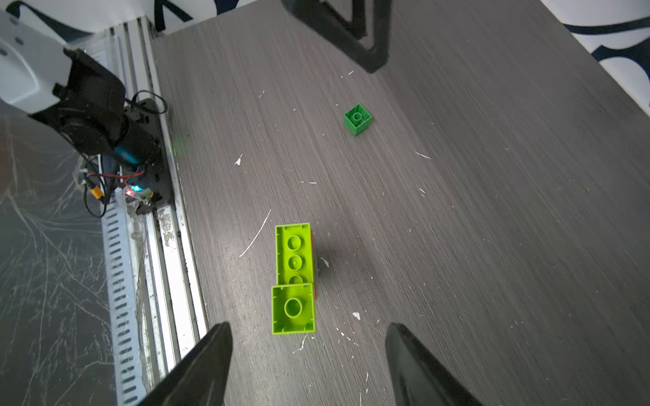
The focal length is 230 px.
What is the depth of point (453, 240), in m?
0.312
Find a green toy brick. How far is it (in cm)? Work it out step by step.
Location: (294, 313)
Edges: (272, 310), (314, 308)
Apparent size = sqrt((314 - 272)**2 + (310 - 308)**2) = 42 px
Actual size ~ 3.2 cm
Depth = focal length * actual size / apparent size = 230 * 3.2 / 42 = 17.5 cm
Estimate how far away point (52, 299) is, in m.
0.331
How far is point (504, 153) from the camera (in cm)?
34.1
